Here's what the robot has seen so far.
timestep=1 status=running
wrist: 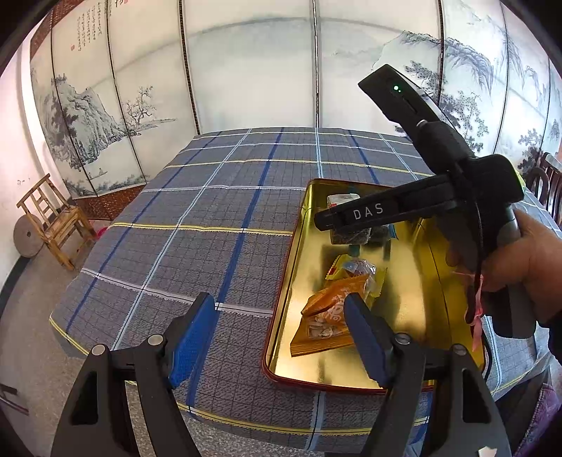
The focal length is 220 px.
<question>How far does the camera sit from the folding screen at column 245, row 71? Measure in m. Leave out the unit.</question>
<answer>0.611</answer>
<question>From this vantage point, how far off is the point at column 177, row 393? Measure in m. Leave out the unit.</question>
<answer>0.136</answer>
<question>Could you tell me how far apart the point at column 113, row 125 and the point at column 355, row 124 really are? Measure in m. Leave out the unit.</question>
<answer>1.233</answer>
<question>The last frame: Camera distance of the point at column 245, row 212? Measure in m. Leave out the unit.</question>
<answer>0.306</answer>
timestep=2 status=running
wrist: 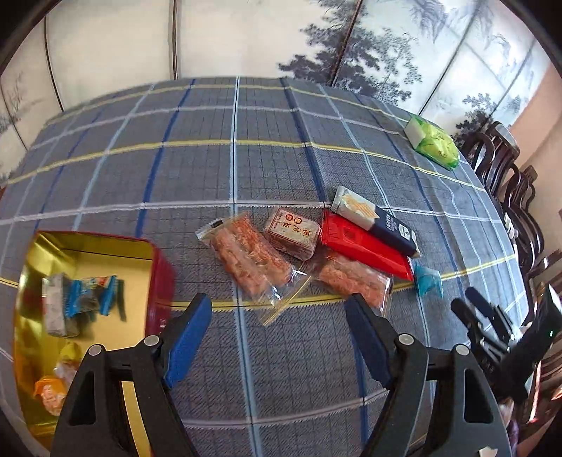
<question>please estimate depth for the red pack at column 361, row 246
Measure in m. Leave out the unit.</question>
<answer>0.198</answer>
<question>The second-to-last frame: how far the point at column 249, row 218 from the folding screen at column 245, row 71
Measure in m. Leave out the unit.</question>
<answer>0.672</answer>
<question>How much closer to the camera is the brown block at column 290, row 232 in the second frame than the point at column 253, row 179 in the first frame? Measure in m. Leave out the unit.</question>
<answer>0.180</answer>
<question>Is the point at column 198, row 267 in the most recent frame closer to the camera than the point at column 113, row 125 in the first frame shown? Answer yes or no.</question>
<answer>Yes</answer>
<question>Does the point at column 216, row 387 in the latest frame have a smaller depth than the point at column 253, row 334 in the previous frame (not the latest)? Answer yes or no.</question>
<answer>Yes</answer>
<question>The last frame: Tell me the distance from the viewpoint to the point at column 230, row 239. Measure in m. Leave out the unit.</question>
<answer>0.188</answer>
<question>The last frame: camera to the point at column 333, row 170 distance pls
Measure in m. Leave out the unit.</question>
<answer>0.286</answer>
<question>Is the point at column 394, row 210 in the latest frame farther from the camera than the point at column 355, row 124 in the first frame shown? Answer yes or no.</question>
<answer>No</answer>
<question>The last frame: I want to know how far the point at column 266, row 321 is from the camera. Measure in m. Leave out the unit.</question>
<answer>0.179</answer>
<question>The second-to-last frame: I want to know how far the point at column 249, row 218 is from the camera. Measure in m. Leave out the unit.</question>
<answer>0.297</answer>
